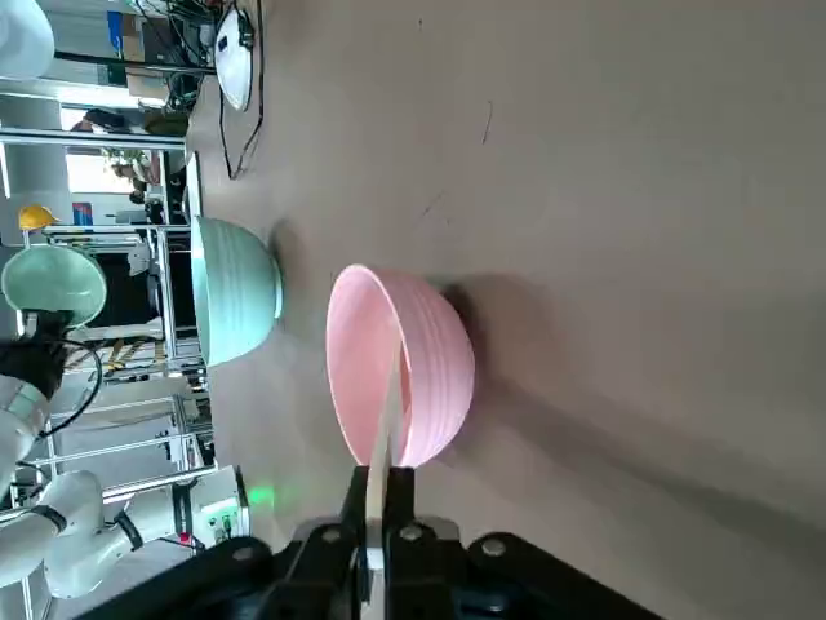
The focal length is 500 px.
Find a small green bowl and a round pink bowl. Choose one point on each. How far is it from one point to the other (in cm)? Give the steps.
Small green bowl: at (236, 277), depth ≈ 59.2 cm
Round pink bowl: at (354, 364), depth ≈ 32.8 cm
Gap across the image ≈ 18.7 cm
Depth gap = 59.2 − 32.8 = 26.4 cm
Straight-line distance = √(gap across the image² + depth gap²) = √(18.7² + 26.4²) = 32.4 cm
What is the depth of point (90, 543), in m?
0.991
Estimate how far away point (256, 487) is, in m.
1.026
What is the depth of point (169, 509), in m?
1.104
